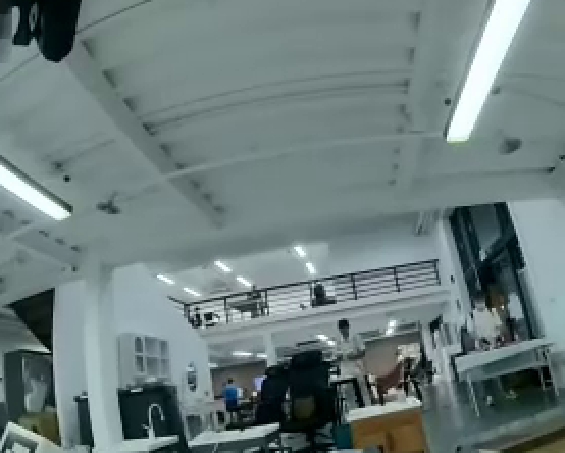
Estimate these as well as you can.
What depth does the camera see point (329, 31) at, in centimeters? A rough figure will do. 178 centimeters
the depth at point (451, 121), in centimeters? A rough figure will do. 186 centimeters
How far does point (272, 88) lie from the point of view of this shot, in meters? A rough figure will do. 2.18 meters
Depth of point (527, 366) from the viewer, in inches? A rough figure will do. 106 inches
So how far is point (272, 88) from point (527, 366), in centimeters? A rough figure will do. 408 centimeters
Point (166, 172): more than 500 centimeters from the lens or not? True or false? false
